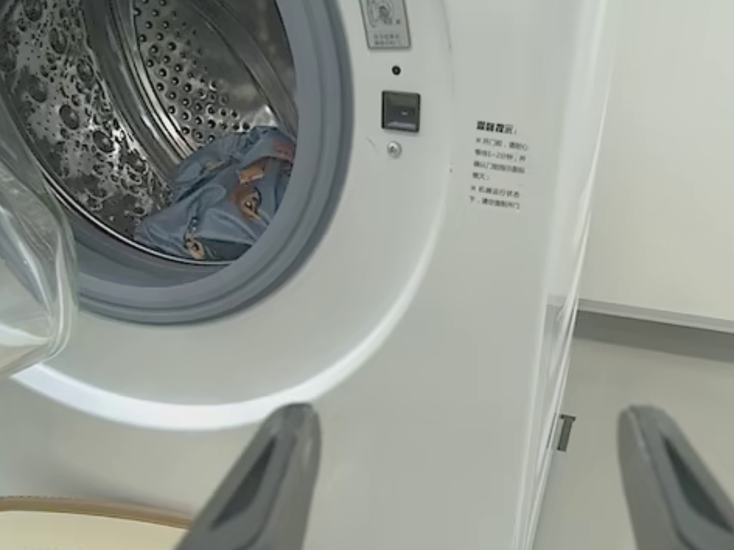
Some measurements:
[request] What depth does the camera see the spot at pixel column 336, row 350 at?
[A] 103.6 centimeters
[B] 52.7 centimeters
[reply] [B] 52.7 centimeters
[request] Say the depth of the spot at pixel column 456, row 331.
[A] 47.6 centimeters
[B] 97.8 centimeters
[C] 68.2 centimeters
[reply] [A] 47.6 centimeters
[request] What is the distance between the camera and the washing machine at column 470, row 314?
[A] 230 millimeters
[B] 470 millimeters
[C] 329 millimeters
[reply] [B] 470 millimeters
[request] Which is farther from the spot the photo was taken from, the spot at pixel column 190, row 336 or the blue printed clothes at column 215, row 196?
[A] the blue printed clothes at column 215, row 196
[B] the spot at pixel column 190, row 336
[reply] [A] the blue printed clothes at column 215, row 196
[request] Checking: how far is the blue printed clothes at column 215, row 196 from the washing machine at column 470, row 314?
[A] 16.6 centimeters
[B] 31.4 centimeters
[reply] [B] 31.4 centimeters
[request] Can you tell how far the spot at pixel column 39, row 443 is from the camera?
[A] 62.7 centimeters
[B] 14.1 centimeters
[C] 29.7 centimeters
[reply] [A] 62.7 centimeters
